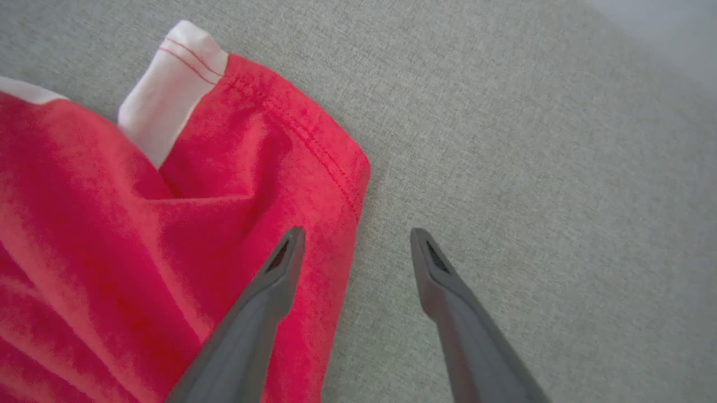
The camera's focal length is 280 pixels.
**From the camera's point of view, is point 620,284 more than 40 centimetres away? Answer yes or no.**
no

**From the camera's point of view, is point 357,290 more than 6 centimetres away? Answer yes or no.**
yes

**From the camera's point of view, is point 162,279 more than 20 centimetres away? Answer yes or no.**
no

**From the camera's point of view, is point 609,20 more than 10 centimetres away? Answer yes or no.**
yes

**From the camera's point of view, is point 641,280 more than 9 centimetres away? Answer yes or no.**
yes

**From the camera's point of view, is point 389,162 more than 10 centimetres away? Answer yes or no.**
yes

